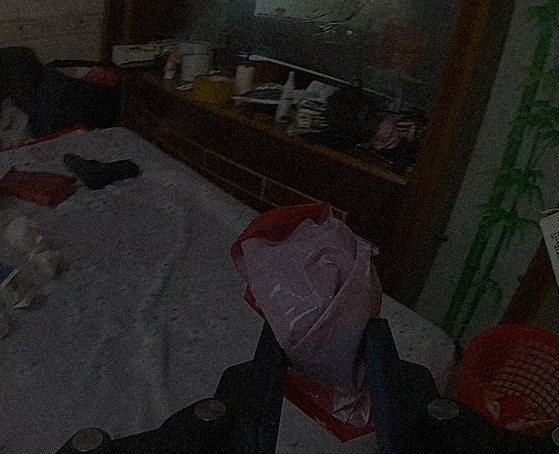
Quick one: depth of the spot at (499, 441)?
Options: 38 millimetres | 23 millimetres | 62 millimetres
62 millimetres
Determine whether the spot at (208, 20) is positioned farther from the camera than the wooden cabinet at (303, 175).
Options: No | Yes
Yes
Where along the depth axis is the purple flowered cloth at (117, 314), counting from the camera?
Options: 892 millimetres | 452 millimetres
452 millimetres
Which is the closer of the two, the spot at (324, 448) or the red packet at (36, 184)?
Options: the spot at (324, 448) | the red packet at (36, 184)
the spot at (324, 448)
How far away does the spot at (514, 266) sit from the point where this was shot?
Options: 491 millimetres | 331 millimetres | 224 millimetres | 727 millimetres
727 millimetres
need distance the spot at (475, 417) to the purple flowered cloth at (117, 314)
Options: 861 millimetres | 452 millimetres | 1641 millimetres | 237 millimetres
452 millimetres
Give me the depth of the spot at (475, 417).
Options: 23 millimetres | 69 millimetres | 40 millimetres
69 millimetres
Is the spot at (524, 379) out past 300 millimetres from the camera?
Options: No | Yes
Yes
